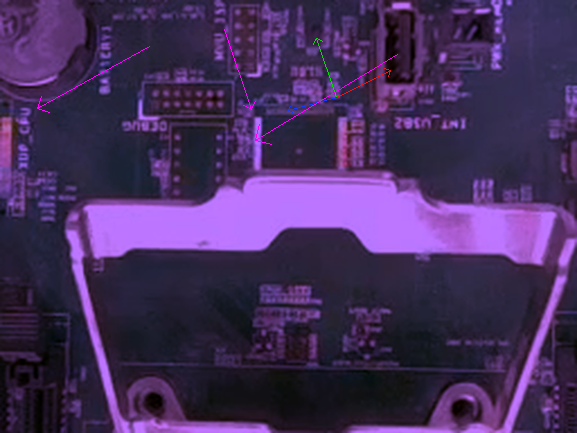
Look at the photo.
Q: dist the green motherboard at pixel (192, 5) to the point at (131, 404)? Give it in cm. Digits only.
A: 7.4
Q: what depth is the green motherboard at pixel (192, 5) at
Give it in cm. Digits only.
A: 16.7
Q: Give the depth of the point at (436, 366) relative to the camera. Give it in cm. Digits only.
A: 15.9
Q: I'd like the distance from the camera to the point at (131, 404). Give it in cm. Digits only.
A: 15.7
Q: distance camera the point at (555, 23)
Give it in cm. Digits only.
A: 16.6
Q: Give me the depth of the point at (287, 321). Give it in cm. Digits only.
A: 16.0
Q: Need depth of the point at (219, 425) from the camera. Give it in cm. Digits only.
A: 15.1
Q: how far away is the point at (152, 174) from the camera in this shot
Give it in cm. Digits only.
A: 16.3
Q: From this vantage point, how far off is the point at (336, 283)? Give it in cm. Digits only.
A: 16.1
